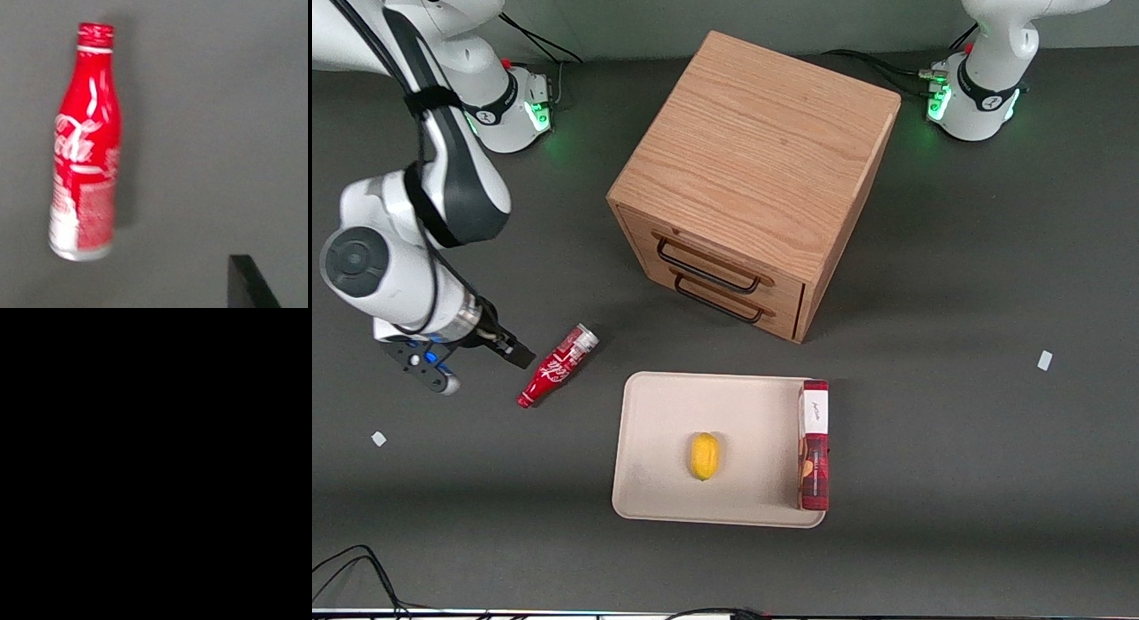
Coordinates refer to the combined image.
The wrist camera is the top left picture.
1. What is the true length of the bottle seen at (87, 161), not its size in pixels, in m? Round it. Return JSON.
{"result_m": 0.19}
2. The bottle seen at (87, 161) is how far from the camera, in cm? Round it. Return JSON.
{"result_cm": 33}
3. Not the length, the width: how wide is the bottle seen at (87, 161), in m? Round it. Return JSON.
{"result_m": 0.05}
